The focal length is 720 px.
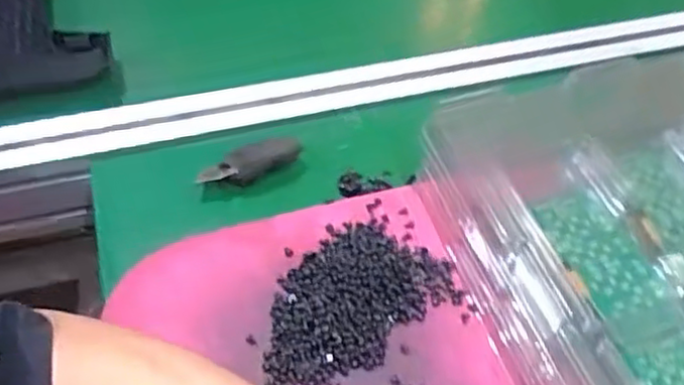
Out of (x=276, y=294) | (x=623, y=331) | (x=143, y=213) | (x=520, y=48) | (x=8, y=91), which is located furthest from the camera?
(x=520, y=48)

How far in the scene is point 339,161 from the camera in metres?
0.508

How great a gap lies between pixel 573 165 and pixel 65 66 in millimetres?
368

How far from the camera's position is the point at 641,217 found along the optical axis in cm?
44.0

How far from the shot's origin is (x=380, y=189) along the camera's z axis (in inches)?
19.33

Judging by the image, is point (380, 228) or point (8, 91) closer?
point (380, 228)

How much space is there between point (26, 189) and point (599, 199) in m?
0.394

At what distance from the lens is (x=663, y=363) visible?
377mm

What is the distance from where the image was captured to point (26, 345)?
1.131ft

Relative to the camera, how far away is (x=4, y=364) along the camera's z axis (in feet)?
1.092

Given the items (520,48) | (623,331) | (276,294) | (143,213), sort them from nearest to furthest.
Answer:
1. (623,331)
2. (276,294)
3. (143,213)
4. (520,48)

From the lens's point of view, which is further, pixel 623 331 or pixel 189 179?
pixel 189 179

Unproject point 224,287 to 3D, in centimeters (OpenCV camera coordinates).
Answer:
(-7.1, 5.8, 43.3)

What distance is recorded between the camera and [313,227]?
0.463 metres

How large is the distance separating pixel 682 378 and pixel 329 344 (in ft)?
0.619

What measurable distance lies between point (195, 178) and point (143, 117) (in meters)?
0.085

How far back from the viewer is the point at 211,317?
420 mm

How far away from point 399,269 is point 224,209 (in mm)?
128

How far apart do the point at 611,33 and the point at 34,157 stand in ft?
1.567

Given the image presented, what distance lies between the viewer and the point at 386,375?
1.334 feet

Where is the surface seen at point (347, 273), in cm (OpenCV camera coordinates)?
(0.3, 4.9, 43.2)

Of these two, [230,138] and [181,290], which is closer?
[181,290]

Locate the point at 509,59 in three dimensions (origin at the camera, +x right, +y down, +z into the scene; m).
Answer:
(0.139, -0.110, 0.592)
